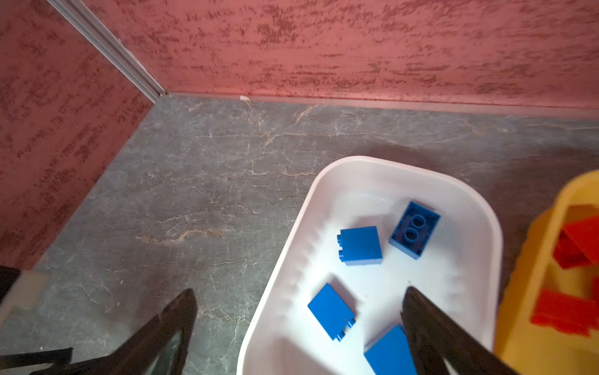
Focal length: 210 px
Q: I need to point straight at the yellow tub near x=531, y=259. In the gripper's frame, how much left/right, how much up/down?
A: 7.1 inches right and 1.3 inches down
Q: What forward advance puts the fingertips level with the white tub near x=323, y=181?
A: 6.0 inches
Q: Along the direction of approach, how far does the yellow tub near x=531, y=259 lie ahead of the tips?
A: 2.1 inches
